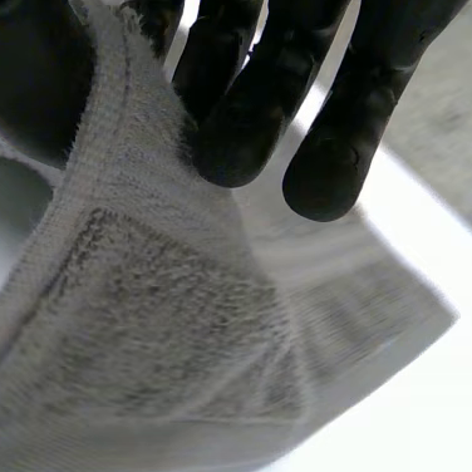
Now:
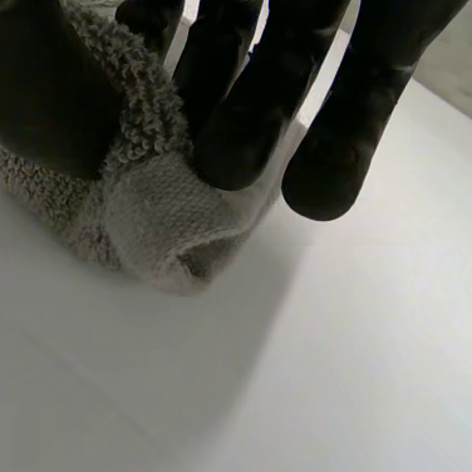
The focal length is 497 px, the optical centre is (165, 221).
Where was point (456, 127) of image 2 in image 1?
out of view
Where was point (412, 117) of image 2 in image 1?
out of view
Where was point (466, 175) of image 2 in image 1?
out of view
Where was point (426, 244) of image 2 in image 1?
out of view
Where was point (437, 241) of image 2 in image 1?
out of view
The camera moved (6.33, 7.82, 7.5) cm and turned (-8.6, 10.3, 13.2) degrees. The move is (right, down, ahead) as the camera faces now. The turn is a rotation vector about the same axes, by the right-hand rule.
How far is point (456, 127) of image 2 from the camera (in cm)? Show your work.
Match in image 1: out of view, so can't triangulate
Depth ≈ 48.8 cm
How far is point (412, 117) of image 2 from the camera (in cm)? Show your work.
Match in image 1: out of view, so can't triangulate
Depth ≈ 45.9 cm
